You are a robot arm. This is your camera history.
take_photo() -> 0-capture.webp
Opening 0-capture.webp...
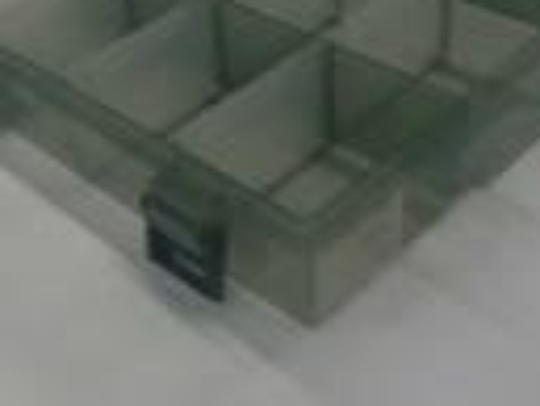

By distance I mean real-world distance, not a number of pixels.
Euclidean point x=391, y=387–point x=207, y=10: 137 mm
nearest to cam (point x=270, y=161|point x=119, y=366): Point x=119, y=366
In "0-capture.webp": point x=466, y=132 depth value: 252 mm
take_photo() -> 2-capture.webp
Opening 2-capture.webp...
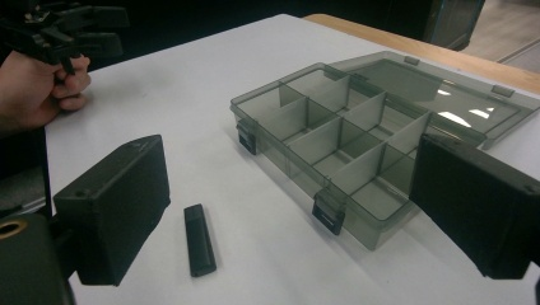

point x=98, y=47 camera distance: 300 mm
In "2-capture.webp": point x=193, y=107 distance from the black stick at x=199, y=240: 209 mm
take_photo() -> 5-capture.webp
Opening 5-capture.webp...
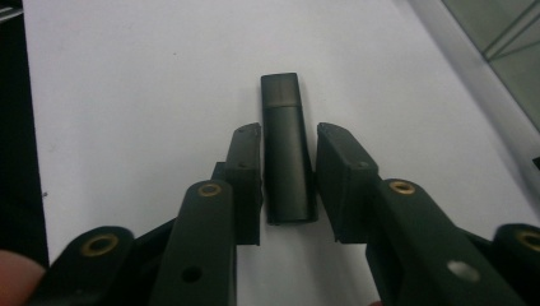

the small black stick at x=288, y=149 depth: 97 mm
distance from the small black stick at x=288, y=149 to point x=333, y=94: 40 mm
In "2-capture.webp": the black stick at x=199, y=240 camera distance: 209 mm
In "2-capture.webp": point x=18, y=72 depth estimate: 317 mm
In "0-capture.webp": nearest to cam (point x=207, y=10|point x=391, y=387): Point x=391, y=387
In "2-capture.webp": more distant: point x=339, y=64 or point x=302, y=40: Point x=302, y=40
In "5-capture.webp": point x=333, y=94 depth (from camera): 120 mm
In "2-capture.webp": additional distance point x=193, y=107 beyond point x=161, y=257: 155 mm
